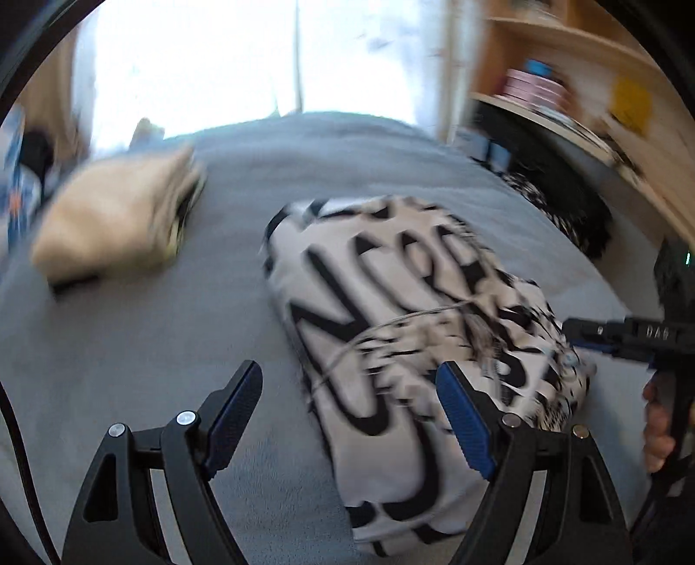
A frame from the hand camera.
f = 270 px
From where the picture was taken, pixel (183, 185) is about 355 mm away.
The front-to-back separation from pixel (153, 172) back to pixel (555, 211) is 422 mm.
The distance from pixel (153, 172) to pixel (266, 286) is 284 mm.
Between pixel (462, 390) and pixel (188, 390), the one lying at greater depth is pixel (188, 390).
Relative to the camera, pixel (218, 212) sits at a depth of 391 mm.
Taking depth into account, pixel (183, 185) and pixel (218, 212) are 80 mm apart.
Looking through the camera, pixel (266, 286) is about 300 mm away.
